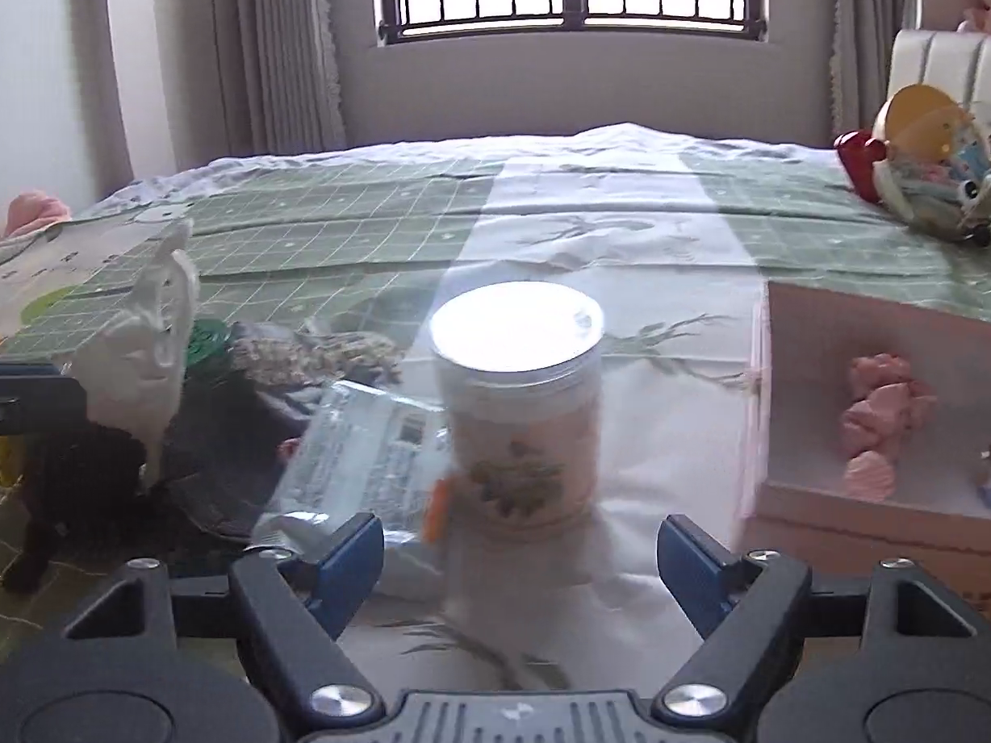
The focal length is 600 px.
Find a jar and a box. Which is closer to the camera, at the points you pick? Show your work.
Jar: at (517, 348), depth ~ 24.6 cm
Box: at (975, 370), depth ~ 32.1 cm
Compare the depths: 24.6 < 32.1
Closer: jar
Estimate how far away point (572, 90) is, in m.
2.00
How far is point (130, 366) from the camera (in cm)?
24.2
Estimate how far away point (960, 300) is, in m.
0.48
